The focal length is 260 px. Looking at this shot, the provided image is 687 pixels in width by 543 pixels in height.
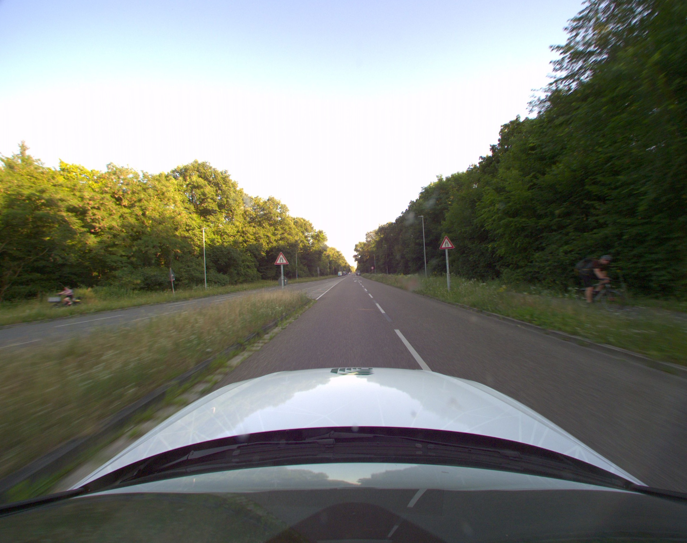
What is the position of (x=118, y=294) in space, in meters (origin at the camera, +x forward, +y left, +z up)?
(23.23, 20.80, -2.15)

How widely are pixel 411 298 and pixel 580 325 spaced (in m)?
9.40

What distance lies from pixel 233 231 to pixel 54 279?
22432 millimetres

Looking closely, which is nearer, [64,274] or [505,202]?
[505,202]

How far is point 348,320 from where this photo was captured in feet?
27.5

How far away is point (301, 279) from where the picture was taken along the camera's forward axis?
71717mm

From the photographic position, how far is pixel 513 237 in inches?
578

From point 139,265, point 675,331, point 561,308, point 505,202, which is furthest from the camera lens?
point 139,265

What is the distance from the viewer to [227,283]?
4305 centimetres

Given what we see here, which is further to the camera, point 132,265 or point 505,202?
point 132,265

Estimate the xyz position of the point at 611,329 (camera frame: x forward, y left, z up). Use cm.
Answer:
(511, -524, -116)

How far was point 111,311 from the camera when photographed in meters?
17.0

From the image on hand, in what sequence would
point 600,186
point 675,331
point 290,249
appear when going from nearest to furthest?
point 675,331 → point 600,186 → point 290,249

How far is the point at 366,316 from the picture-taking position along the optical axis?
29.7ft

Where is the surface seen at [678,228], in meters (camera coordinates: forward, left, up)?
(8.65, -11.11, 1.38)

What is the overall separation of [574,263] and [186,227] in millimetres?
41606

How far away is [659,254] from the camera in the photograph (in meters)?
8.12

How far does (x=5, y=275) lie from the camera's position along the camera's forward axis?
2462cm

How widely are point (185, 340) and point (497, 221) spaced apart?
15725 mm

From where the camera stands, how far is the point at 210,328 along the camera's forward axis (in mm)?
5330

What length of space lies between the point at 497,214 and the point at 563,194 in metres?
3.31

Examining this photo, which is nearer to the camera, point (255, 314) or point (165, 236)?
point (255, 314)

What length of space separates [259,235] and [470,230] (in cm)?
4255
